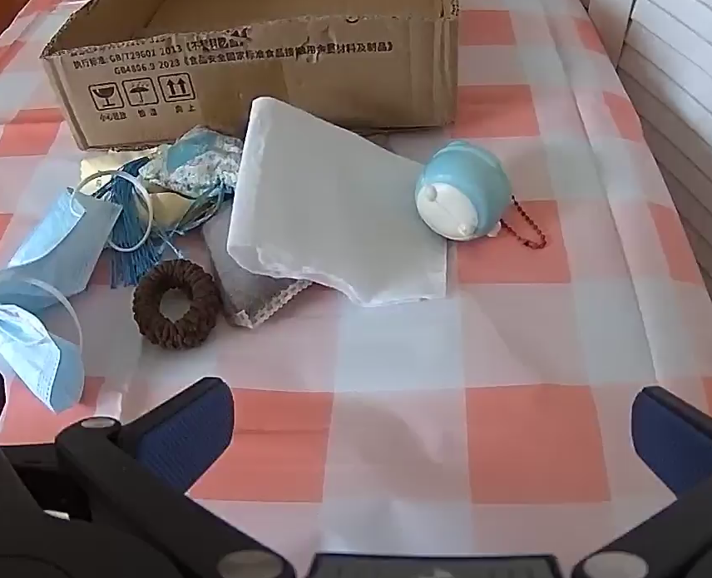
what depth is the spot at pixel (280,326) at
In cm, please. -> 28.8
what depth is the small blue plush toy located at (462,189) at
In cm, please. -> 28.0
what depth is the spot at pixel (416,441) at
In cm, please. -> 24.5
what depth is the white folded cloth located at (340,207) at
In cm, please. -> 29.5
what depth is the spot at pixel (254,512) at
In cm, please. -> 22.8
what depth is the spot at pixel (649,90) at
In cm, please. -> 44.9
